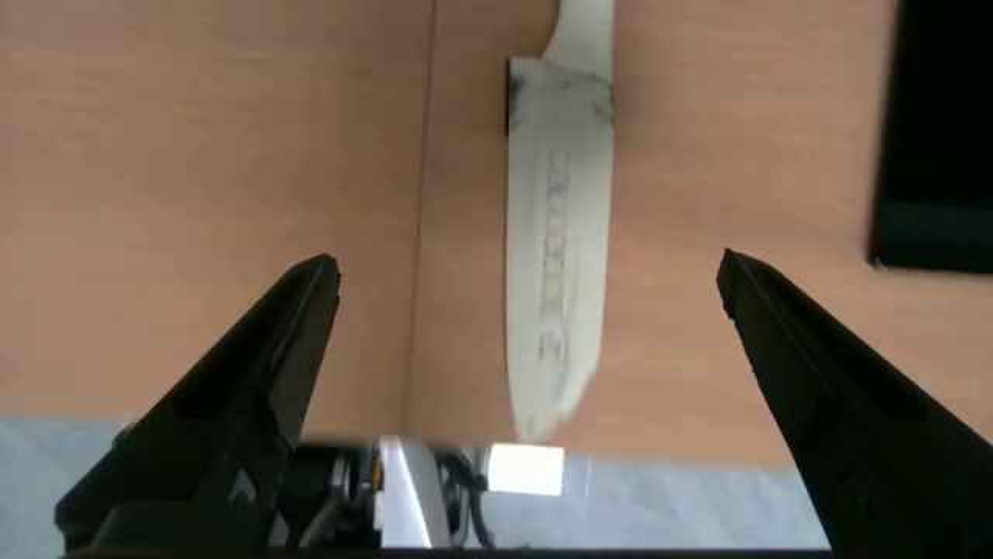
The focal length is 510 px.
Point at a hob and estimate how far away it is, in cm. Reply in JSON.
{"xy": [931, 140], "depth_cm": 22.0}
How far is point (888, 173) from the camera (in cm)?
22.1
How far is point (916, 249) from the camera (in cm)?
22.3
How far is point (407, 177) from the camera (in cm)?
21.9
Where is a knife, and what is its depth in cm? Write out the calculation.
Location: (556, 233)
Edge pixels: (508, 220), (608, 221)
Apparent span = √((608 − 508)² + (221 − 220)²) = 100 px
Real span ≈ 4.3 cm
Distance = focal length × real span / apparent span = 510 × 4.3 / 100 = 21.9 cm
